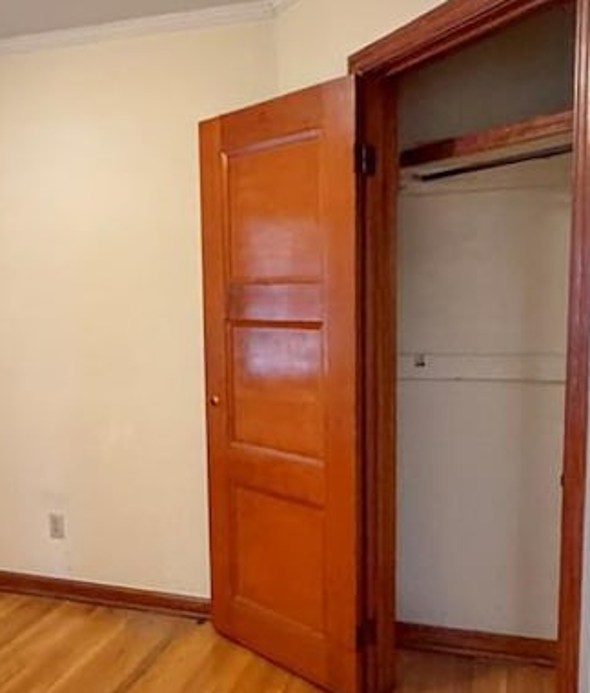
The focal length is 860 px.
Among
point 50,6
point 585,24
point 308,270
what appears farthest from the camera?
point 50,6

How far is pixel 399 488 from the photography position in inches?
125

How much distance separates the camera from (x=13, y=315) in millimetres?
3706

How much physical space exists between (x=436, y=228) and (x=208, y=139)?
2.79 ft

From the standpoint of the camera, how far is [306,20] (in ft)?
9.91

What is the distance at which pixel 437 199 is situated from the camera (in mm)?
3081

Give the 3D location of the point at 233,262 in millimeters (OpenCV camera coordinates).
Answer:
(-212, -276, 3012)

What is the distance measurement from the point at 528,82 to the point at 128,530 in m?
2.27

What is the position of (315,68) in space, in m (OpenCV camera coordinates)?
(0.06, -0.89, 2.96)

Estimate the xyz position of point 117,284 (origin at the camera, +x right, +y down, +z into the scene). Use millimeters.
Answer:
(-718, -238, 3509)

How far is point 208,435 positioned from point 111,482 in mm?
633

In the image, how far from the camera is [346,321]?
2599 mm

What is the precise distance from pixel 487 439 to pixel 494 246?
2.18 feet

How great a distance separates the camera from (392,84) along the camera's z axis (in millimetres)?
2732

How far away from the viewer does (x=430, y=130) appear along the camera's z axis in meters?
3.10

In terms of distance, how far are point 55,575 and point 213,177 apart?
6.19ft

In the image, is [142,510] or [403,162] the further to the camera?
[142,510]

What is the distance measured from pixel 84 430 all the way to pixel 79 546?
0.53 metres

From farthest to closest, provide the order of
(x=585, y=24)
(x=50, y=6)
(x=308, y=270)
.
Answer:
(x=50, y=6)
(x=308, y=270)
(x=585, y=24)

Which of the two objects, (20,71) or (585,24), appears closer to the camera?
(585,24)

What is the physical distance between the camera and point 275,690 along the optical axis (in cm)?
275

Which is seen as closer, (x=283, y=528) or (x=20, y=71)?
(x=283, y=528)

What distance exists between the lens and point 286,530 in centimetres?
287
